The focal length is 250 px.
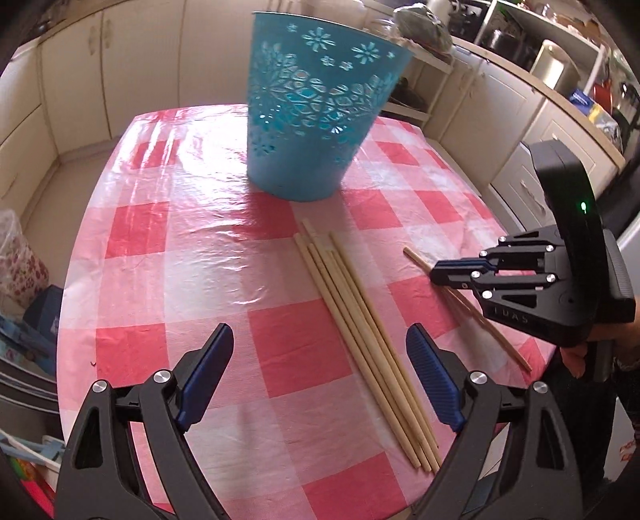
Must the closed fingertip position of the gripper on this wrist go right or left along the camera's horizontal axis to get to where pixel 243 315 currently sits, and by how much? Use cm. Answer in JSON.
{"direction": "left", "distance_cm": 4.8}

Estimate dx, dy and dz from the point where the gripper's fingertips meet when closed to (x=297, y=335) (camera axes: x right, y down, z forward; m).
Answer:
(-0.013, 0.013, 0.021)

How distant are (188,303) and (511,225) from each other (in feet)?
3.210

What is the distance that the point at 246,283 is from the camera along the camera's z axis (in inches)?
6.47

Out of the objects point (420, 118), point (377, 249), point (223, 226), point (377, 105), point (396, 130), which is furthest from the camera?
point (420, 118)

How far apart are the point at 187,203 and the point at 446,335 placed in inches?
9.76

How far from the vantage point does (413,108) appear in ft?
2.931

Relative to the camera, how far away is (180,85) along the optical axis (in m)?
0.720

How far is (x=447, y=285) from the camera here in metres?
0.193

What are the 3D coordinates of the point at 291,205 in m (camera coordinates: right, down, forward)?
(-0.024, -0.050, 0.220)

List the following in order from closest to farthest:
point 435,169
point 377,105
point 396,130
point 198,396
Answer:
point 198,396
point 377,105
point 435,169
point 396,130

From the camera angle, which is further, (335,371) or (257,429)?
(335,371)

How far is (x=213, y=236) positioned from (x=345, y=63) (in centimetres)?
15.5

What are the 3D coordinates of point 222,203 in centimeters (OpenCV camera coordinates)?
(-8.4, -5.0, 20.0)

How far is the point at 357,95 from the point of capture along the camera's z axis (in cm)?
13.7

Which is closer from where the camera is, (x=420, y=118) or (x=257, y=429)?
(x=257, y=429)

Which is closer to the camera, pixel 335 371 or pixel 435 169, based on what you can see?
pixel 335 371

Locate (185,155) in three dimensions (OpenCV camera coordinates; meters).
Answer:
(-0.145, -0.114, 0.224)

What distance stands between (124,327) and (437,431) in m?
0.222

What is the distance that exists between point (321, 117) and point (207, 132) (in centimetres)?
18.9

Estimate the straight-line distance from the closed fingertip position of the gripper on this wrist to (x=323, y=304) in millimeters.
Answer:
40

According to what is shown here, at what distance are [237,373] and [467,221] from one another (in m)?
0.315

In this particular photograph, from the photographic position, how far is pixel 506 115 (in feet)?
1.942

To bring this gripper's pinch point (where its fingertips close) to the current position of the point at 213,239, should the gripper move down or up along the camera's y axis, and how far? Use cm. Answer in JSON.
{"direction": "up", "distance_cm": 5.1}

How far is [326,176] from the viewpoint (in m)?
0.208

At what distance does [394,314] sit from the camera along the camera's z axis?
17.9cm

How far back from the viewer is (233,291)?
0.518ft
